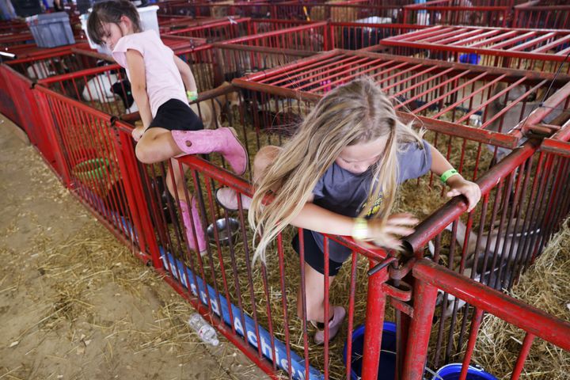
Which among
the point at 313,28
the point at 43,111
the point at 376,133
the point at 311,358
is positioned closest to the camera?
the point at 376,133

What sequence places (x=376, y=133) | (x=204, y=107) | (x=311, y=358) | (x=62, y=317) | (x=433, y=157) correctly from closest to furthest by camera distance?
(x=376, y=133) → (x=433, y=157) → (x=311, y=358) → (x=62, y=317) → (x=204, y=107)

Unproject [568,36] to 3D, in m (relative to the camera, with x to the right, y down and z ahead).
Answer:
(2.37, -1.28, 3.29)

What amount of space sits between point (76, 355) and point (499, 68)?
11.2 ft

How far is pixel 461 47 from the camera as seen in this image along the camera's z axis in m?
3.12

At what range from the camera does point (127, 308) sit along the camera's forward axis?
114 inches

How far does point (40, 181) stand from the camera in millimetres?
4883

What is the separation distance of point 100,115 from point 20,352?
5.47ft

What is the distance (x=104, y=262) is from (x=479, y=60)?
23.2ft

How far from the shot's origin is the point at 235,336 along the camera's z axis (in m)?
2.49

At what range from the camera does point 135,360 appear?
98.7 inches

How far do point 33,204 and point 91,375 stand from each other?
272 cm

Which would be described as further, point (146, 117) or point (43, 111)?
point (43, 111)

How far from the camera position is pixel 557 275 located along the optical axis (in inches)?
107

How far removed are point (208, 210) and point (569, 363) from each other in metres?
3.09

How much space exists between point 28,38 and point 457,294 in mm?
9077

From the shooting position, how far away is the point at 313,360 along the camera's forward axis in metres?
2.34

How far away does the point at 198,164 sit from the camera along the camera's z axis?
1.93 meters

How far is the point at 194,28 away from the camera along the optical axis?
21.9ft

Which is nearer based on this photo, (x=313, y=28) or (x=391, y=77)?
(x=391, y=77)

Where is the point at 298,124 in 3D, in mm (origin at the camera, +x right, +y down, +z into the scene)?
(60, -300, 1815)

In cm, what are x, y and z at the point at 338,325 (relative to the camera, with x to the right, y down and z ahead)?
(33, 85, 248)
